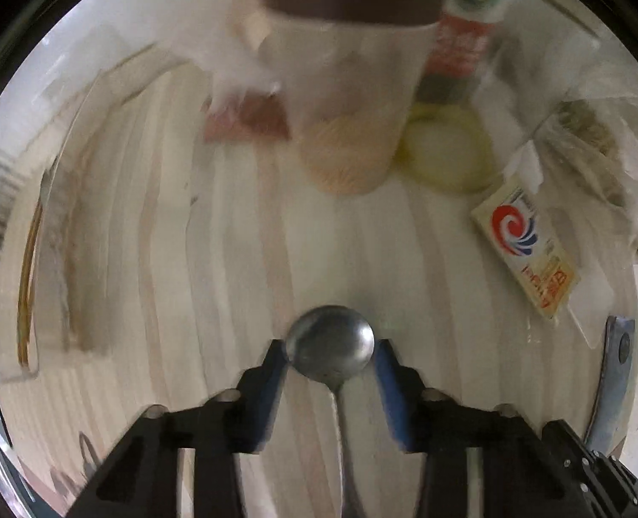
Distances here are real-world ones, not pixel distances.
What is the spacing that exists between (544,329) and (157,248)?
0.244 m

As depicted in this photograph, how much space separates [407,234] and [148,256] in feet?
0.492

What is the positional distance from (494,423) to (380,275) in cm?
8.6

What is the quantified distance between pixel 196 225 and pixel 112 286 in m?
0.076

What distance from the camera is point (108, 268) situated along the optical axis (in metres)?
0.134

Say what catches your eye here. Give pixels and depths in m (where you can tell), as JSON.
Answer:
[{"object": "table", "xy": [224, 253], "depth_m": 0.131}, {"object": "blurred rack", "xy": [1, 190]}]

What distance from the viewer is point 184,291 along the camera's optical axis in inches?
5.03

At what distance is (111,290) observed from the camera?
0.130 meters

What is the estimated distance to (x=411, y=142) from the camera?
0.448 feet

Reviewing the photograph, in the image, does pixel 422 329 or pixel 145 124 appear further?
pixel 145 124

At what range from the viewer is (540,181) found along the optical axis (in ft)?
0.379

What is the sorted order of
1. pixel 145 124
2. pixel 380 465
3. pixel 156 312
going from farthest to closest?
pixel 145 124 → pixel 156 312 → pixel 380 465

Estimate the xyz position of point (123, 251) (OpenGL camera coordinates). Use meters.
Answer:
(-0.129, 0.007, -0.136)

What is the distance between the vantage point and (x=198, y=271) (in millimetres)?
130

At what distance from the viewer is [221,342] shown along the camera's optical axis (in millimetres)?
121

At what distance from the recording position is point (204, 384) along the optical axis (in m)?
0.116

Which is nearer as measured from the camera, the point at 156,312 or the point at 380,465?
the point at 380,465

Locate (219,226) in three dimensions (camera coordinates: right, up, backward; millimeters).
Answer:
(-55, 18, -135)
